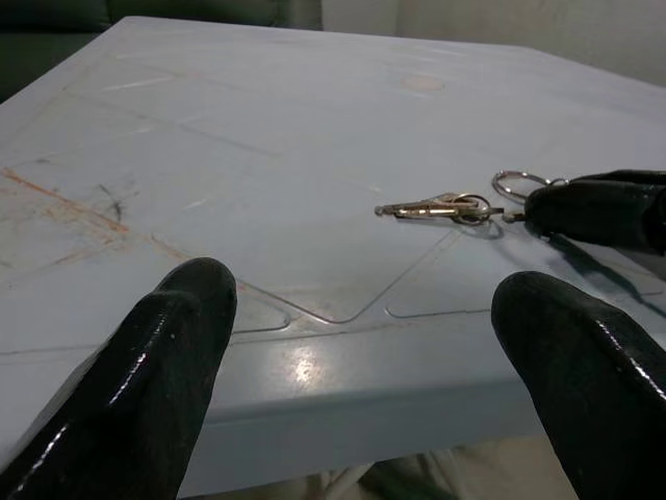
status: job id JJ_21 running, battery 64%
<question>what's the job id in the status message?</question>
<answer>JJ_21</answer>
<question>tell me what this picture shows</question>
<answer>a pair of black gripper fingers is in front of a scuffed pale table with a small metal clasp, a ring and a black object on it.</answer>
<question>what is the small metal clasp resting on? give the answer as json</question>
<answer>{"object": "small metal clasp", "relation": "on", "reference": "table"}</answer>
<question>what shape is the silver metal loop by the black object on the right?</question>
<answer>it's a rounded ring shape.</answer>
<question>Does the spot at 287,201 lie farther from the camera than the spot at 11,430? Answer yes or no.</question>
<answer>Yes</answer>
